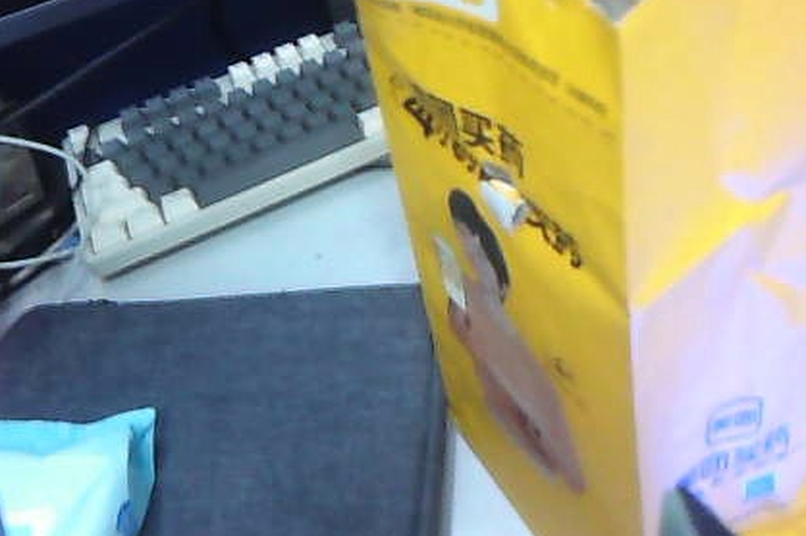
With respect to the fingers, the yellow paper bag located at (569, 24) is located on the right.
